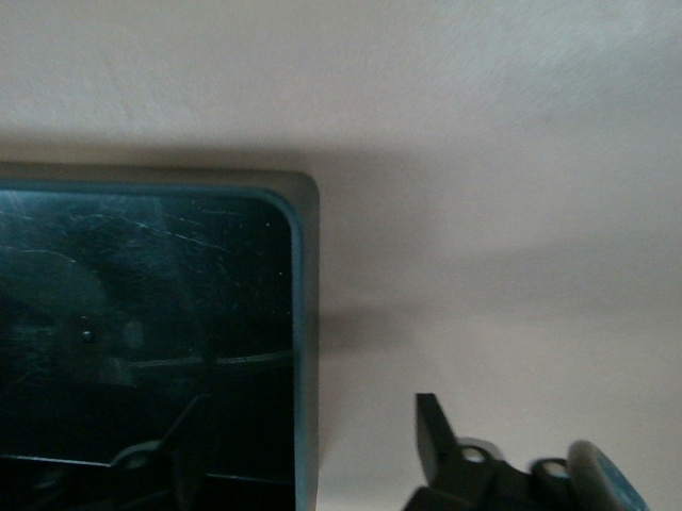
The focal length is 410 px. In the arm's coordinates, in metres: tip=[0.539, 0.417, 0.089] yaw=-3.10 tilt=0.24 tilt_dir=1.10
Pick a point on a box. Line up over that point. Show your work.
Box: at (303, 351)
Going straight down, the gripper lands at: (341, 310)
Gap right in the image ≈ -0.006 m
Gap up in the image ≈ 0.020 m, after correcting for the viewing angle (in raw pixels, the point is below the landing spot)
Image right, in the arm's axes = (cos(yaw), sin(yaw)) = (cos(-3.10), sin(-3.10)) = (-0.999, -0.042)
Image up, in the arm's axes = (-sin(yaw), cos(yaw)) = (0.042, -0.999)
Move = gap right × image right + gap up × image up = -0.006 × (-0.999, -0.042) + 0.020 × (0.042, -0.999) = (0.007, -0.020) m
Target = tip + move = (0.539, 0.417) + (0.007, -0.020) = (0.546, 0.397) m
Distance to move = √(0.007² + (-0.020)²) = 0.021 m
Lined up already (within 0.02 m)? 0.021 ≥ 0.02, so no
